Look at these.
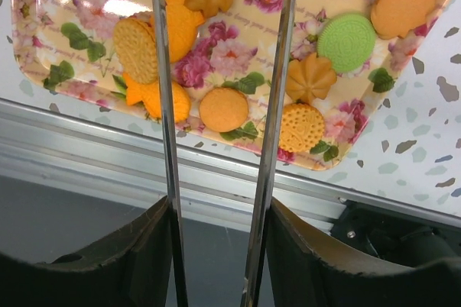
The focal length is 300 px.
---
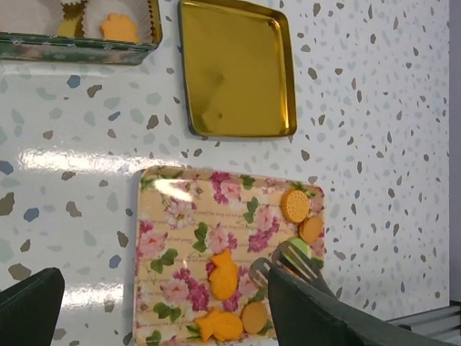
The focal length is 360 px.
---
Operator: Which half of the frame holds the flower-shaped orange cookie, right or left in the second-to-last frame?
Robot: Right
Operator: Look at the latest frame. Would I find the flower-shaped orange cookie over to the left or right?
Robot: Left
